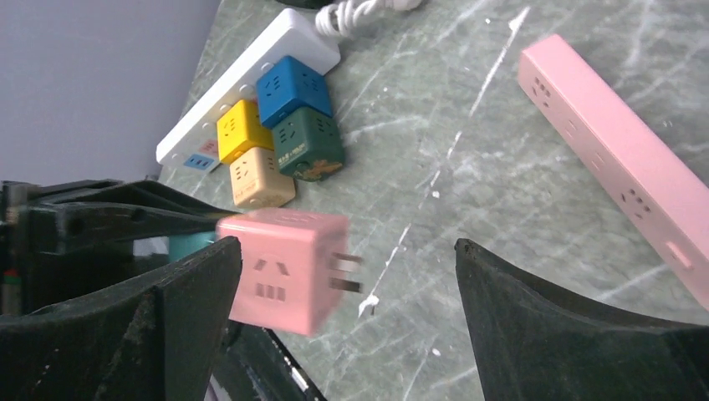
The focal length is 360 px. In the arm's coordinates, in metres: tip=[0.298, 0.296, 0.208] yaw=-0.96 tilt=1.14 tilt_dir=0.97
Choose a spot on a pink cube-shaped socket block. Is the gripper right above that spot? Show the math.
Pink cube-shaped socket block: at (293, 283)
Going straight down, the gripper lands at: (497, 248)
Error right in the image ~ -0.053 m
Error up in the image ~ -0.019 m
Image right, in the arm's axes = (cos(yaw), sin(yaw)) = (cos(-0.96), sin(-0.96)) = (0.574, -0.819)
Image up, in the arm's axes = (-sin(yaw), cos(yaw)) = (0.819, 0.574)
Move = error right * image right + error up * image up = -0.053 * (0.574, -0.819) + (-0.019) * (0.819, 0.574) = (-0.046, 0.033) m
New position = tip + move = (0.298, 0.296) + (-0.046, 0.033) = (0.252, 0.329) m
Distance to move = sqrt((-0.046)**2 + 0.033**2) = 0.057 m
Lined up (within 0.02 m)? 0.057 >= 0.02, so no
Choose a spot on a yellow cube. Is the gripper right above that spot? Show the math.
Yellow cube: at (242, 134)
Going straight down, the gripper lands at: (497, 248)
Error right in the image ~ -0.258 m
Error up in the image ~ 0.132 m
Image right, in the arm's axes = (cos(yaw), sin(yaw)) = (cos(-0.96), sin(-0.96)) = (0.574, -0.819)
Image up, in the arm's axes = (-sin(yaw), cos(yaw)) = (0.819, 0.574)
Move = error right * image right + error up * image up = -0.258 * (0.574, -0.819) + 0.132 * (0.819, 0.574) = (-0.040, 0.287) m
New position = tip + move = (0.298, 0.296) + (-0.040, 0.287) = (0.258, 0.583) m
Distance to move = sqrt((-0.040)**2 + 0.287**2) = 0.290 m
Lined up (within 0.02 m)? 0.290 >= 0.02, so no
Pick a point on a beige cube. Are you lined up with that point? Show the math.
Beige cube: at (262, 188)
Going straight down, the gripper lands at: (497, 248)
Error right in the image ~ -0.235 m
Error up in the image ~ 0.068 m
Image right, in the arm's axes = (cos(yaw), sin(yaw)) = (cos(-0.96), sin(-0.96)) = (0.574, -0.819)
Image up, in the arm's axes = (-sin(yaw), cos(yaw)) = (0.819, 0.574)
Move = error right * image right + error up * image up = -0.235 * (0.574, -0.819) + 0.068 * (0.819, 0.574) = (-0.079, 0.231) m
New position = tip + move = (0.298, 0.296) + (-0.079, 0.231) = (0.219, 0.527) m
Distance to move = sqrt((-0.079)**2 + 0.231**2) = 0.244 m
Lined up (within 0.02 m)? 0.244 >= 0.02, so no
